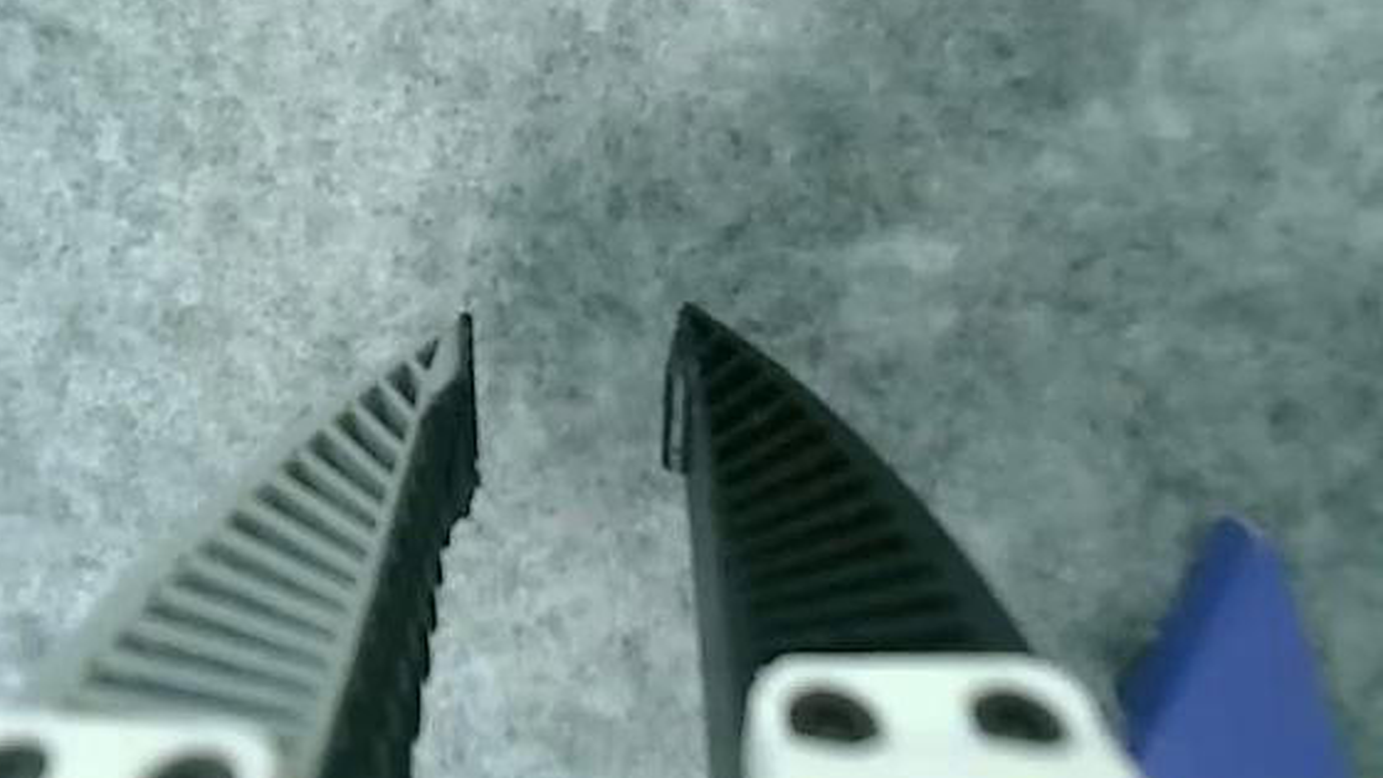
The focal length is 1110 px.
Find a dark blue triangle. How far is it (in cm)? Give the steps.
Position in the image: (1236, 670)
Edges: (1123, 724), (1315, 660)
Size in the image = sqrt((1315 - 1123)^2 + (724 - 660)^2) = 202 px
Physical size: about 2.1 cm
Distance from the camera = focal length * physical size / size in the image = 1110 * 2.1 / 202 = 11.5 cm
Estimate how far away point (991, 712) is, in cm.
7.4
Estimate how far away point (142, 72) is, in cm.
13.0
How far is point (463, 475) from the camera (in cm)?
11.7
